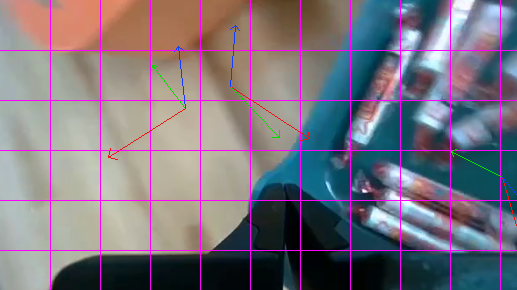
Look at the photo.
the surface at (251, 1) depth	17.7 cm
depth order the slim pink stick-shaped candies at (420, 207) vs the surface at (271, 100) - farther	The surface at (271, 100)
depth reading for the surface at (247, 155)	18.5 cm
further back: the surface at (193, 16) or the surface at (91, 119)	The surface at (91, 119)
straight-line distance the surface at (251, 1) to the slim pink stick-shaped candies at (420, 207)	15.4 cm
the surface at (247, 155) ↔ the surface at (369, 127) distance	7.6 cm
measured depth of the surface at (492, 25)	13.4 cm
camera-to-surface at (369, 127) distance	15.2 cm
